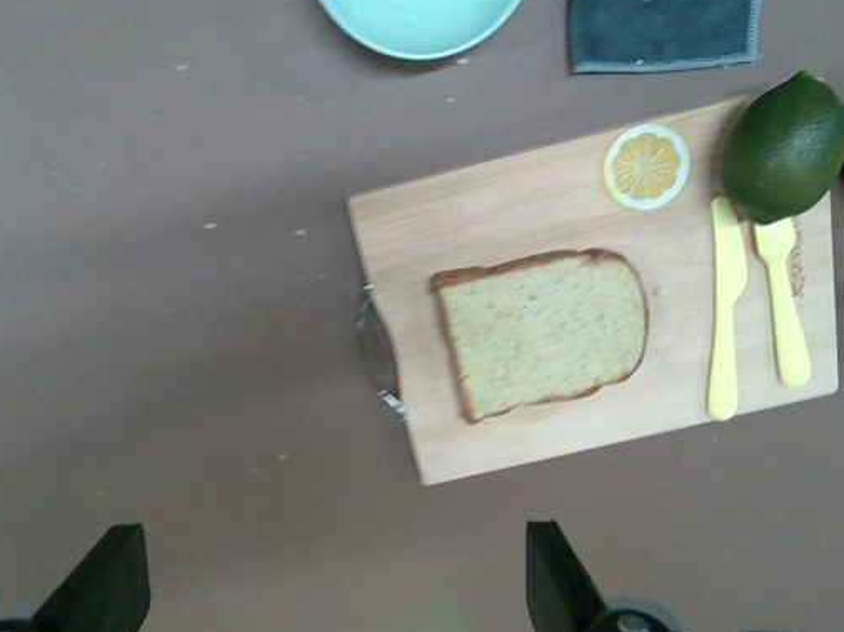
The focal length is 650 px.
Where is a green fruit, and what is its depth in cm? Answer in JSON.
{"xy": [783, 160], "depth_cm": 38.2}
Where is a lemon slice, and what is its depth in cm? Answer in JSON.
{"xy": [646, 165], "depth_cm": 44.2}
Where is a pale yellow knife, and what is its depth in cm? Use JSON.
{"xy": [731, 262], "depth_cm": 46.3}
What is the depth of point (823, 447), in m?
0.518
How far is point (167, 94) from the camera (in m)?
0.433
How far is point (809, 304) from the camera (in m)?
0.475
